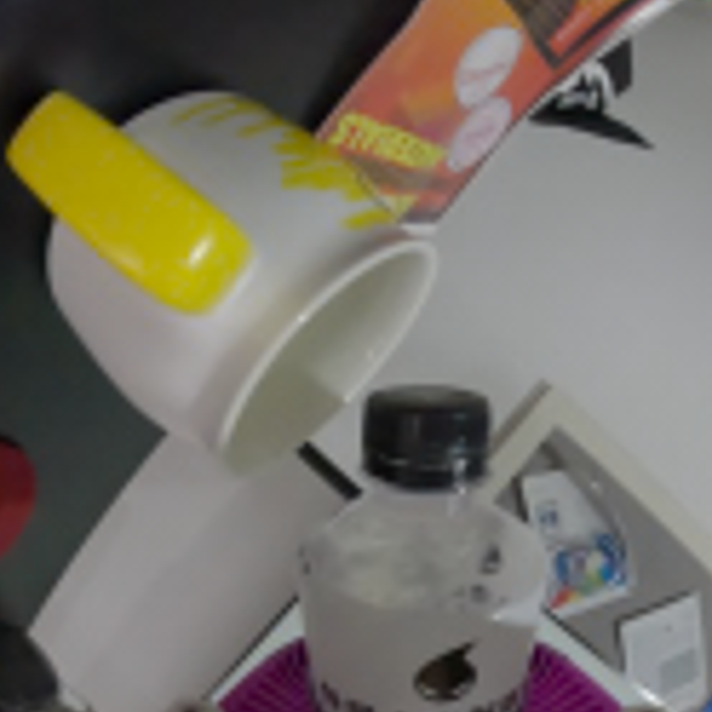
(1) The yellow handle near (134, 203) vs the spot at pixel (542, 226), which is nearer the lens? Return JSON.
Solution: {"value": "yellow handle near (134, 203)"}
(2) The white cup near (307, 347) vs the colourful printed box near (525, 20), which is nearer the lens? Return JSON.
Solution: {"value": "white cup"}
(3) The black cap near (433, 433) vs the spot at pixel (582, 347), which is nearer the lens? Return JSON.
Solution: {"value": "black cap near (433, 433)"}
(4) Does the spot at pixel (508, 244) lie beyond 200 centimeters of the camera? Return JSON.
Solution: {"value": false}
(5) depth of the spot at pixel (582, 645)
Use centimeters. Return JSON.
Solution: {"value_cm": 48.4}
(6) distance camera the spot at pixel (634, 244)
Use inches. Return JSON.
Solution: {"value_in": 42.4}
